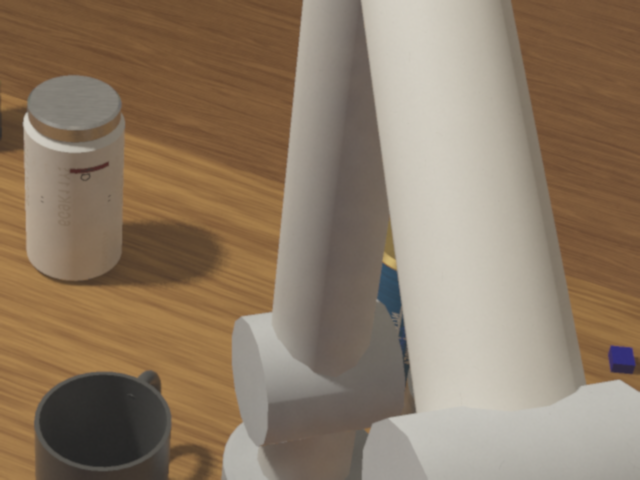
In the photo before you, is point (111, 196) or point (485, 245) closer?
point (485, 245)

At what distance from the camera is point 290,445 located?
1043mm

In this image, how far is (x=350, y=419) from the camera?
1018 mm

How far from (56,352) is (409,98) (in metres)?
0.617

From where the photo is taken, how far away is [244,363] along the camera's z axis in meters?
1.033

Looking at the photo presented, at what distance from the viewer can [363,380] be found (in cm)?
100.7

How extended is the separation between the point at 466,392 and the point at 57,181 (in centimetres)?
67.4

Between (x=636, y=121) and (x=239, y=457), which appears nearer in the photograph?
(x=239, y=457)

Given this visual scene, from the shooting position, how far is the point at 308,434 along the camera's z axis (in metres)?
1.018

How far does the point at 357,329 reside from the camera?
3.229ft

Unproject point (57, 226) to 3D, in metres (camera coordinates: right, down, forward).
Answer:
(-0.199, -0.010, 1.219)

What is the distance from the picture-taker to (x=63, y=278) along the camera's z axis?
1252 millimetres

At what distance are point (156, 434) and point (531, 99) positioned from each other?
224.8 centimetres

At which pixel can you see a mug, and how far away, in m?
(103, 429), 1.085 m

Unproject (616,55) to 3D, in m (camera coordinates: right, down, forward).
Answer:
(0.622, -0.387, 3.367)

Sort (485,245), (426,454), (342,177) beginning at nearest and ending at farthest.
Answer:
(426,454) → (485,245) → (342,177)

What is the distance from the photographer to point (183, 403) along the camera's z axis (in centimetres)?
117.1

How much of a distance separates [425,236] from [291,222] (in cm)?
33.4
